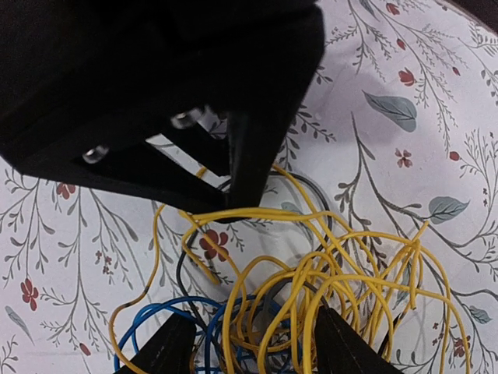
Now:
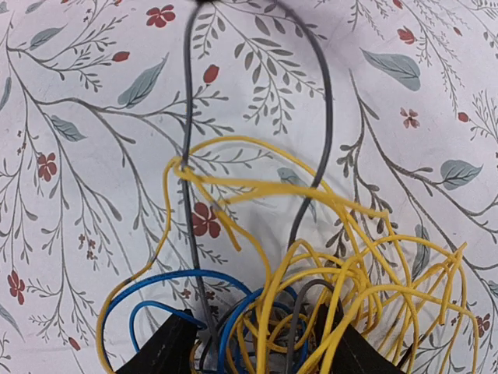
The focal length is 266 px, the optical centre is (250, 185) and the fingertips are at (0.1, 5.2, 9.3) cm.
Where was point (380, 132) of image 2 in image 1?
[375, 172]
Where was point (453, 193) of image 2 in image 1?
[439, 227]
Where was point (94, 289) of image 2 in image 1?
[108, 301]
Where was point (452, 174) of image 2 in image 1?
[440, 209]
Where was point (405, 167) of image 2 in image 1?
[395, 204]
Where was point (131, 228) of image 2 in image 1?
[147, 249]
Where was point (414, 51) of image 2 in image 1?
[413, 93]
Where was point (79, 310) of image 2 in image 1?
[92, 319]
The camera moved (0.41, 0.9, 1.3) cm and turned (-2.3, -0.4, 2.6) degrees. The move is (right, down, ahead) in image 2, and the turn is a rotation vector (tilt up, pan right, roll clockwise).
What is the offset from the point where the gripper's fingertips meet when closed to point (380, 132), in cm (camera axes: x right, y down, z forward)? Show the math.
In image 1: (375, 172)
Lens distortion: too large to triangulate
Estimated depth ≈ 10.5 cm
Right of the camera ≈ 5.7 cm
Down from the camera ≈ -2.3 cm
From the fingertips = (right, down, depth) − fingertips = (5.7, -2.3, 10.5) − (0.1, 5.2, 9.3) = (5.6, -7.5, 1.2) cm
Between the fingers? no
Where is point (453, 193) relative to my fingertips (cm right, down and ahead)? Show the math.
In image 1: (439, 227)
Lens distortion: too large to triangulate
Estimated depth ≈ 10.2 cm
Right of the camera ≈ 9.8 cm
Down from the camera ≈ 0.4 cm
From the fingertips = (right, down, depth) − fingertips = (9.8, 0.4, 10.2) − (0.1, 5.2, 9.3) = (9.7, -4.8, 0.9) cm
Between the fingers? no
